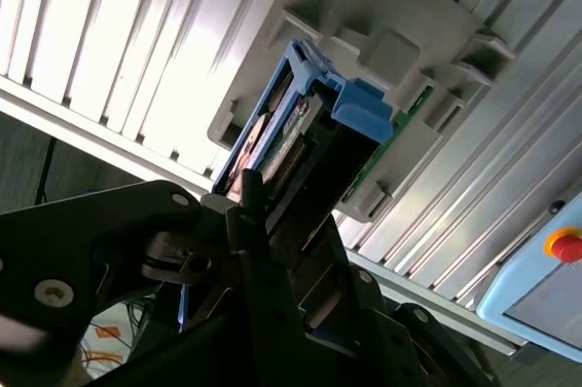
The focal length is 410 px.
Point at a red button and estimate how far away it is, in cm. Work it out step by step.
Position in the image: (567, 248)
Edges: (567, 234), (567, 262)
Span in pixels = 262 - 234 = 28 px
Physical span ~ 2.9 cm
Distance = focal length * physical span / span in pixels = 410 * 2.9 / 28 = 42.5 cm
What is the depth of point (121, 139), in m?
0.427
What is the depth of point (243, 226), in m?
0.113
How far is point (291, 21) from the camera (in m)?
0.327
